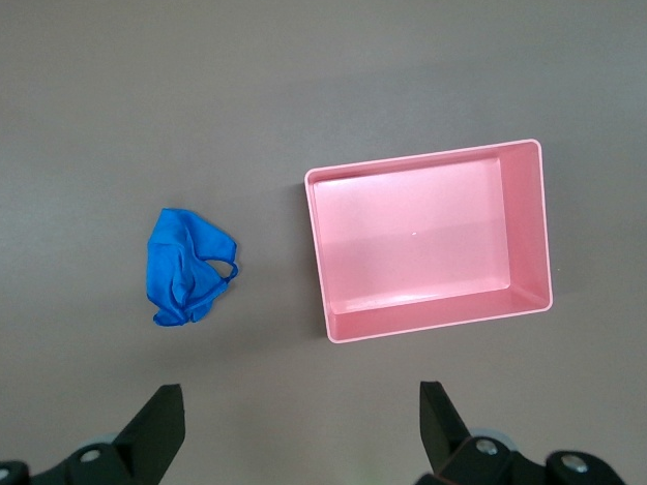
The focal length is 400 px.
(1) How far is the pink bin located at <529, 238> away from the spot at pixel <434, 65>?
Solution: Close to 0.297 meters.
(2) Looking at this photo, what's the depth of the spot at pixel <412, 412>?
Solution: I'd say 0.669 meters.
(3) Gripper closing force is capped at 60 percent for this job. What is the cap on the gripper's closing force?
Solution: 60 percent.
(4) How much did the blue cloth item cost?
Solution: The photo can't show that.
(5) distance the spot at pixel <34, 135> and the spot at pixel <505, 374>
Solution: Roughly 0.837 meters.
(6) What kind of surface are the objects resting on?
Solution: A plain, smooth grey surface.
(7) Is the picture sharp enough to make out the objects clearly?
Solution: Yes, the objects look clear and in focus under soft, fairly even light.
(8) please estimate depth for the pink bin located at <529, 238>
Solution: About 0.583 meters from the camera.
